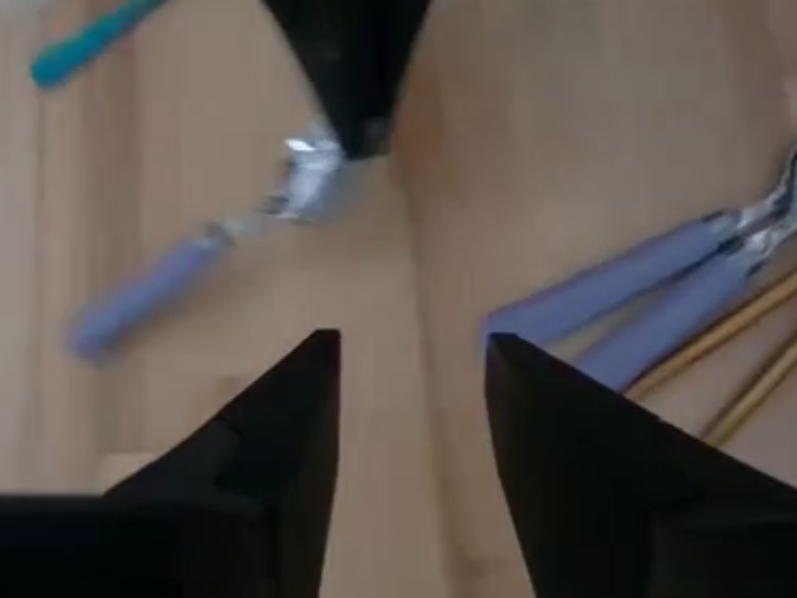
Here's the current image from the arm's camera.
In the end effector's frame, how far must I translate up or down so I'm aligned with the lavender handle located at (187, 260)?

Down 4.6 centimeters

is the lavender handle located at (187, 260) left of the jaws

Yep

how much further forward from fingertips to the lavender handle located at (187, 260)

17.1 centimeters

